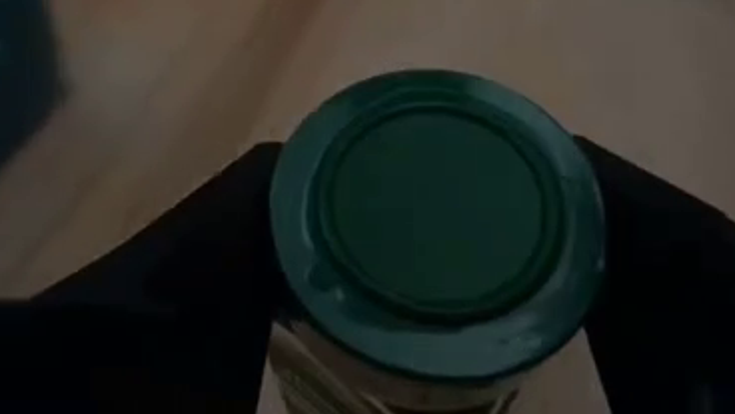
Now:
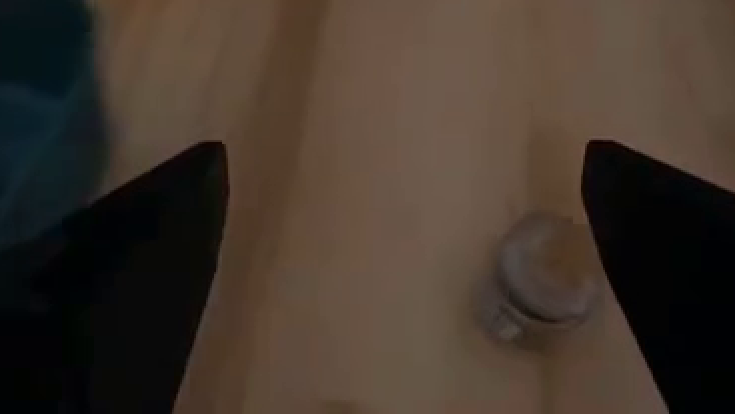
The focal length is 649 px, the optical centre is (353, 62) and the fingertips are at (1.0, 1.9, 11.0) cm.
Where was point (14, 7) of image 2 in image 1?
out of view
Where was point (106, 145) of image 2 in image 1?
[51, 103]
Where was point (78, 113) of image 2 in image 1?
out of view
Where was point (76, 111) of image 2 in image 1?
out of view
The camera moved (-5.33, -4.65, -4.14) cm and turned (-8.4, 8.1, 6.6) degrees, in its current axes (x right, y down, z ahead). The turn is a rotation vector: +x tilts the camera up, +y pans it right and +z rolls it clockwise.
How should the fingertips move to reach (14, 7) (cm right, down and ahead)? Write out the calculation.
Same point in image 1: out of view, so can't triangulate
Estimated depth ≈ 27.6 cm
Right of the camera = (x - centre x) × depth / focal length = (14 - 353) × 27.6 / 649 = -14.4 cm
Down from the camera = (y - centre y) × depth / focal length = (7 - 62) × 27.6 / 649 = -2.3 cm
Offset = (right, down, depth) - fingertips = (-14.4, -2.3, 27.6) - (1.0, 1.9, 11.0) = (-15.4, -4.2, 16.6) cm
If I closed now, would that point be between the fingertips? no
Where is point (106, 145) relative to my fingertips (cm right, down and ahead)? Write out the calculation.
Same point in image 1: (51, 103)
Lens distortion: small
Without the rotation = (51, 103) rotated by (8.4, -8.1, -6.6) degrees = (-66, 50)
Disparity in x = -66 - 106 = -172 px
Pixels from centre = -66 - 353 = -419 px
Depth = (focal length × move right - pixels from centre × move ahead) / disparity = (649 × (-5.33) - (-419) × (-4.14)) / (-172) = (-3459.17 - 1734.66) / (-172) = -5193.83 / (-172) = 30.2 cm
Right of the camera = (x - centre x) × depth / focal length = (106 - 353) × 30.2 / 649 = -11.5 cm
Down from the camera = (y - centre y) × depth / focal length = (145 - 62) × 30.2 / 649 = 3.9 cm
Offset = (right, down, depth) - fingertips = (-11.5, 3.9, 30.2) - (1.0, 1.9, 11.0) = (-12.5, 2.0, 19.2) cm
If I closed now, would that point be between the fingertips? no
